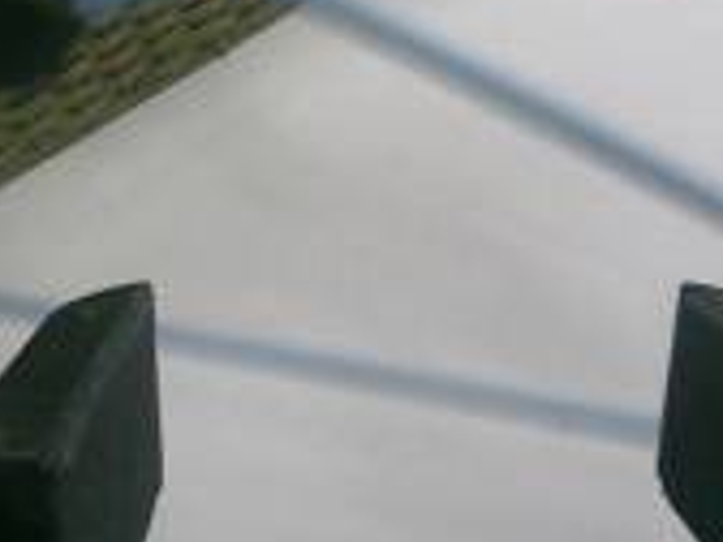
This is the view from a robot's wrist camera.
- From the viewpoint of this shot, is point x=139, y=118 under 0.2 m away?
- no
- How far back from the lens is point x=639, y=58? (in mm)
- 408 mm
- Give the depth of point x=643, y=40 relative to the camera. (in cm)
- 41.5 cm
